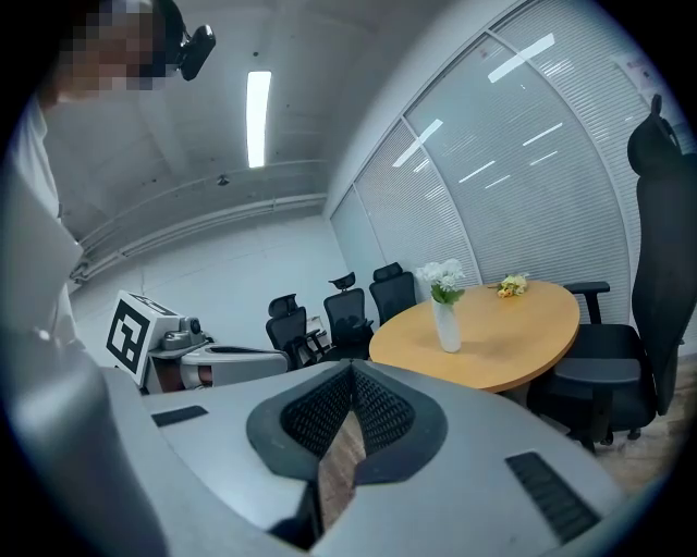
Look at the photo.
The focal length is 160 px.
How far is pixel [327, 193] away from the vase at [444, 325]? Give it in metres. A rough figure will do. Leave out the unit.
2.95
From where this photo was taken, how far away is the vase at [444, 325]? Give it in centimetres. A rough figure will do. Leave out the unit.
47
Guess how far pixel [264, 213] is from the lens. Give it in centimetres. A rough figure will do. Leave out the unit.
255
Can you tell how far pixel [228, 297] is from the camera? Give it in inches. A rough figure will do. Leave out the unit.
94
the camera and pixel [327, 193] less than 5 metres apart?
Yes
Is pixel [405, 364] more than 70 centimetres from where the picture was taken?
No
